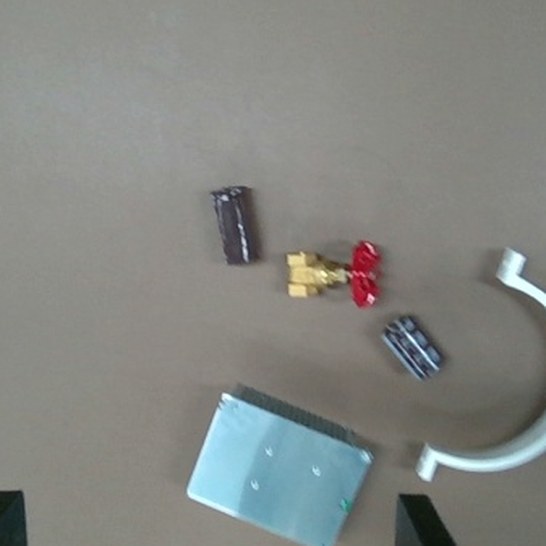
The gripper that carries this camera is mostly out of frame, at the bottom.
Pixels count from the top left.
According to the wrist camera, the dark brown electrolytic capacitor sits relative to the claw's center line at 103 millimetres up.
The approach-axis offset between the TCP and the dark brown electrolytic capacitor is 351 millimetres.
